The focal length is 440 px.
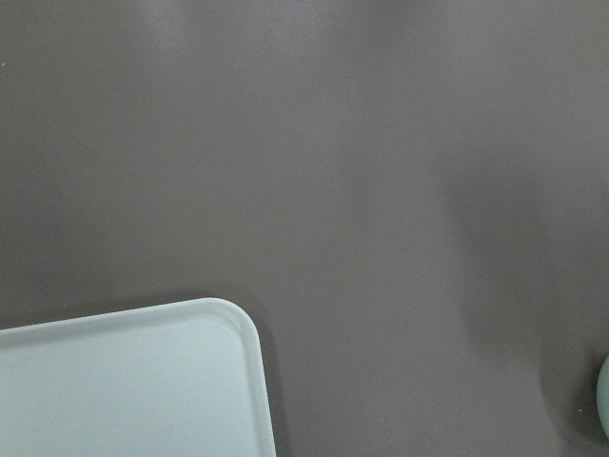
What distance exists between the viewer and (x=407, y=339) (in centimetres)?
35.0

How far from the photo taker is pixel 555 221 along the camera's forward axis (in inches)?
16.42

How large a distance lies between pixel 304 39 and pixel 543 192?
0.862ft

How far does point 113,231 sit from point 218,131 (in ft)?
0.34

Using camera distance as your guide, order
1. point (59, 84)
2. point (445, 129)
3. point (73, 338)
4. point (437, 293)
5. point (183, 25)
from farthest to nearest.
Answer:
point (445, 129) → point (437, 293) → point (183, 25) → point (59, 84) → point (73, 338)

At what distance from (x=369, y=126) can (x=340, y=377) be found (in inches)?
8.03

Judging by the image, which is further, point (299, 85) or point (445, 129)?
point (445, 129)

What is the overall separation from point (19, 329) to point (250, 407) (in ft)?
0.50

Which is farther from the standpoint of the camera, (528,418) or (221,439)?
(528,418)

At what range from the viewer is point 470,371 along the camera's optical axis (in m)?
0.36

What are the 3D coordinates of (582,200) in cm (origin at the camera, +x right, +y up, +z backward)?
(27.3, 2.9, -43.2)

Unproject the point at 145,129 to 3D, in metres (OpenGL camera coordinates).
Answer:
(-0.114, 0.072, -0.317)

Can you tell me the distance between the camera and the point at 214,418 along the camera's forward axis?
295mm

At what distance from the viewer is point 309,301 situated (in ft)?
1.09

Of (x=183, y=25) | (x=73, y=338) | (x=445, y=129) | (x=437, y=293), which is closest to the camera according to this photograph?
(x=73, y=338)

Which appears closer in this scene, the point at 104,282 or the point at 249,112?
the point at 104,282

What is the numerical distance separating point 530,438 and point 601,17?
448 mm

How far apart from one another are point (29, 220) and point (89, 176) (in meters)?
0.05

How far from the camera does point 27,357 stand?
0.27 m

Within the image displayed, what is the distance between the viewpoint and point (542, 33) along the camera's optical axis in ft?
1.49

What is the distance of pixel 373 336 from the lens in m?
0.34

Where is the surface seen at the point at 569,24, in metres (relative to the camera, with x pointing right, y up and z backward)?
(0.282, 0.219, -0.467)

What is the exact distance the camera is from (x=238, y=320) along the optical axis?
307 mm
